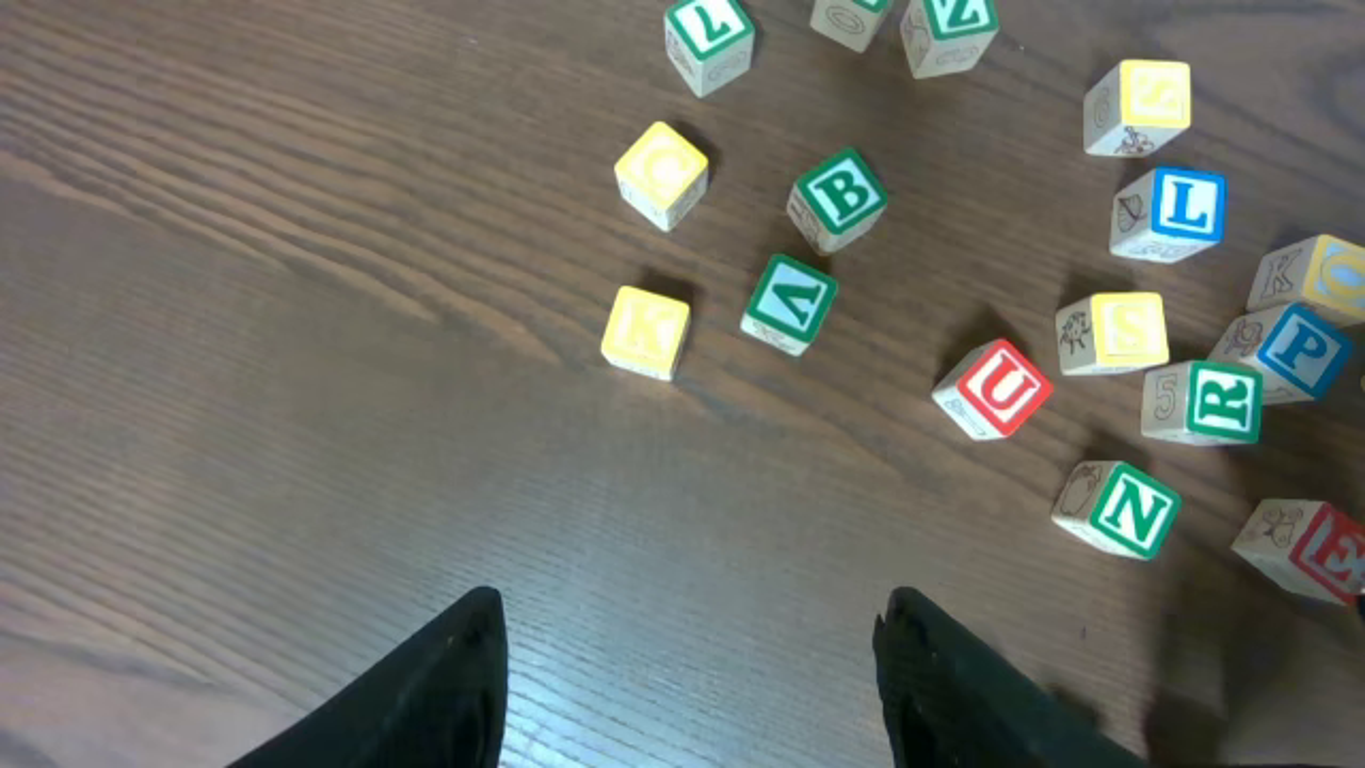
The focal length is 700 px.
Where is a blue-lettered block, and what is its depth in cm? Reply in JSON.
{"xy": [1174, 203], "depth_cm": 28.8}
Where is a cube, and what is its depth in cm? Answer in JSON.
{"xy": [1116, 508], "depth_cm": 27.4}
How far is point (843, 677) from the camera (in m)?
0.296
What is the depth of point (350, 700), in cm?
6.7
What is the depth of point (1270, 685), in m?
0.293
